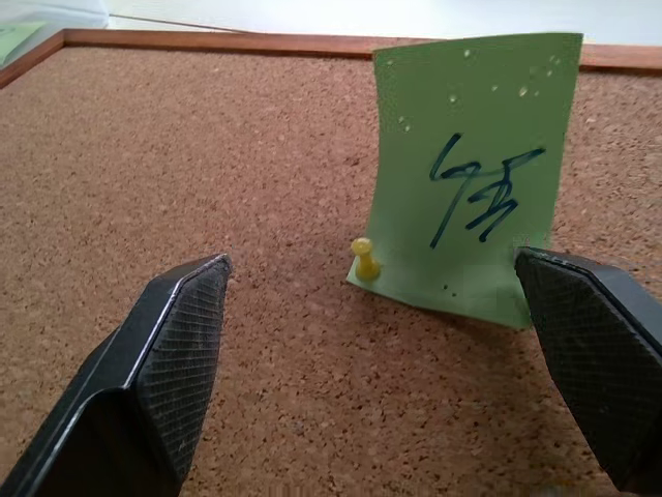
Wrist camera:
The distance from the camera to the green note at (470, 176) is 10.7 cm.
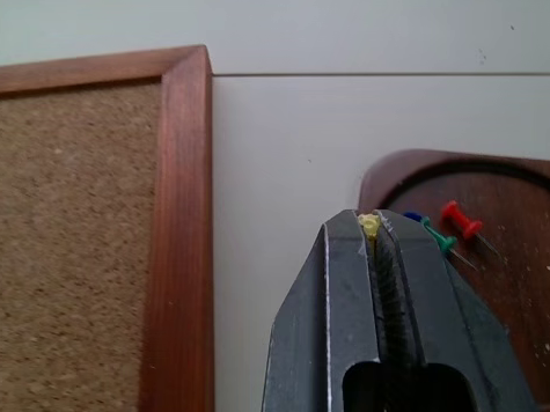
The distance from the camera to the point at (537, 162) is 17.3 cm.
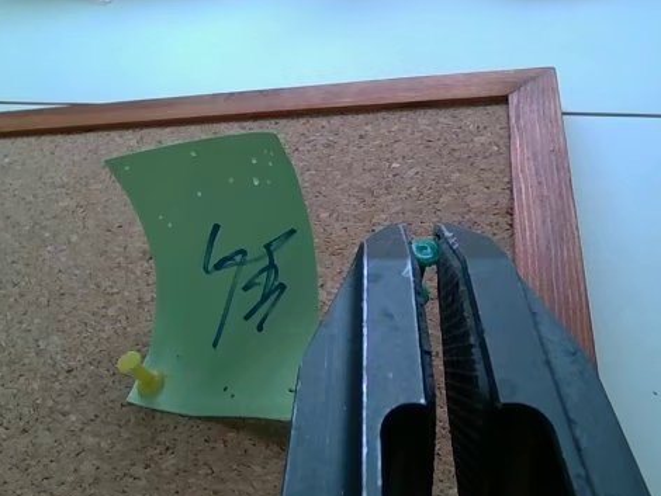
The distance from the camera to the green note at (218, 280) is 15.2 cm.
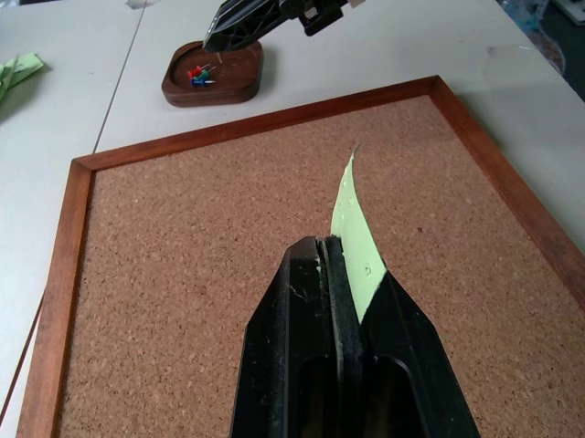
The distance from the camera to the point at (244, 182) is 24.8 cm.
